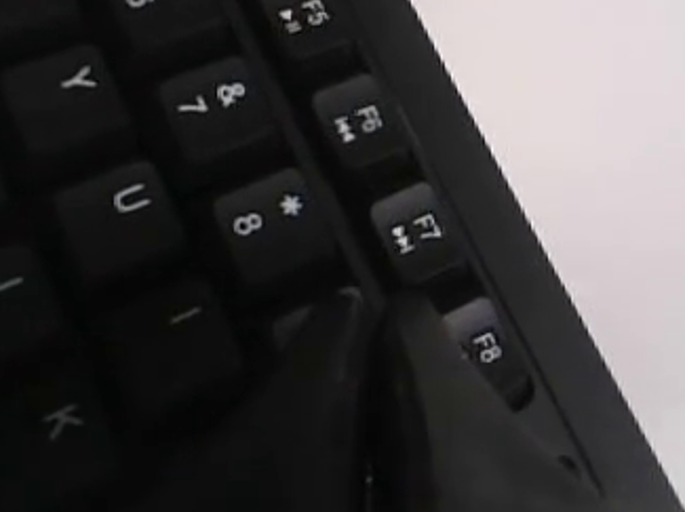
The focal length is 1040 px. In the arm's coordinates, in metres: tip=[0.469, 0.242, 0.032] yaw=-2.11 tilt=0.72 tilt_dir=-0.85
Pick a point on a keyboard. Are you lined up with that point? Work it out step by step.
Keyboard: pixel (68, 83)
Going straight down, the gripper lands at: (322, 435)
Gap right in the image ≈ -0.038 m
Gap up in the image ≈ 0.047 m
Image right, in the arm's axes = (cos(yaw), sin(yaw)) = (cos(-2.11), sin(-2.11)) = (-0.513, -0.858)
Image up, in the arm's axes = (-sin(yaw), cos(yaw)) = (0.858, -0.513)
Move = gap right × image right + gap up × image up = -0.038 × (-0.513, -0.858) + 0.047 × (0.858, -0.513) = (0.060, 0.008) m
New position = tip + move = (0.469, 0.242) + (0.060, 0.008) = (0.529, 0.250) m
Distance to move = √(0.060² + 0.008²) = 0.061 m
Lined up (within 0.02 m)? 0.061 ≥ 0.02, so no
